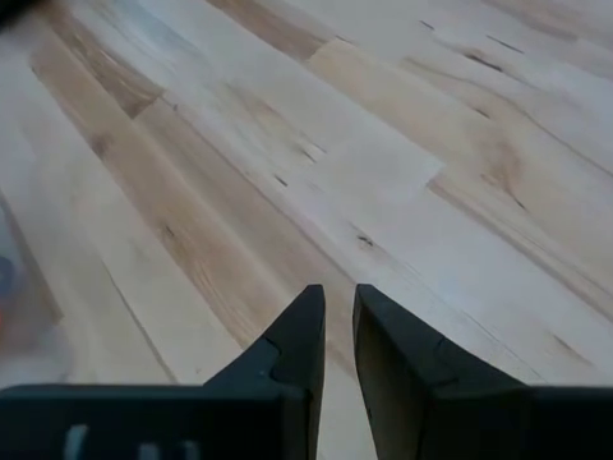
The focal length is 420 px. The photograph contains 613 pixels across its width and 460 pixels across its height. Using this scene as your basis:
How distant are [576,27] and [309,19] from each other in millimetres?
202

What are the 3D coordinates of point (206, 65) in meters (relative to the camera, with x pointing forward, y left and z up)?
(0.369, 0.089, 0.146)

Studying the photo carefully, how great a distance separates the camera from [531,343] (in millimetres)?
214

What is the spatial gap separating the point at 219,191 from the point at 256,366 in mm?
254

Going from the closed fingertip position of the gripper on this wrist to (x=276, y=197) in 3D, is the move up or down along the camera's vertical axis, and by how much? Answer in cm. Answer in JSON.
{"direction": "up", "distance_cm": 4.2}

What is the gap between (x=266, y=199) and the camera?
0.292 metres

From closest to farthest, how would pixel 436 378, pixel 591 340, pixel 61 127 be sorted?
pixel 436 378, pixel 591 340, pixel 61 127

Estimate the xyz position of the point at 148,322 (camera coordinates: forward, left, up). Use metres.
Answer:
(0.275, 0.106, -0.062)

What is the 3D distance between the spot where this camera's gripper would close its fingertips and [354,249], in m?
0.153

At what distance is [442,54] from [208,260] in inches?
8.88

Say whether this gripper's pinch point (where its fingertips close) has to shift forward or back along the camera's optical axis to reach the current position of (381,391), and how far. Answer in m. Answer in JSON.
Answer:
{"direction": "back", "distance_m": 0.027}

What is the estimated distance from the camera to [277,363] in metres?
0.065

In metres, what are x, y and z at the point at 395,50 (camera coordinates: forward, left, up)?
(0.320, -0.068, 0.138)

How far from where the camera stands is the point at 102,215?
327 mm

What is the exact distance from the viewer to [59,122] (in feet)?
1.282

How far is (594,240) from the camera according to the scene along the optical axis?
227 mm

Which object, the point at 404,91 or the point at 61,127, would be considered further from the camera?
the point at 61,127

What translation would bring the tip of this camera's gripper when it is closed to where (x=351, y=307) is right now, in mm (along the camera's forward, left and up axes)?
(136, -17, -26)

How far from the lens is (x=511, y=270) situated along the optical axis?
0.231 metres

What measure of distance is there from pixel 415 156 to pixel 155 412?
0.870ft

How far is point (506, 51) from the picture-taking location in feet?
0.964

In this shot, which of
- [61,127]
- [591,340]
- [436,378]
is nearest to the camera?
[436,378]

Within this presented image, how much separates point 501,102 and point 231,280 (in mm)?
214

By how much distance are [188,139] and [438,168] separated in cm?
19.6

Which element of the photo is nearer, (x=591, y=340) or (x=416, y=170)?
(x=591, y=340)

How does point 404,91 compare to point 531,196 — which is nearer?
point 531,196

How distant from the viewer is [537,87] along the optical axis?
27.5cm
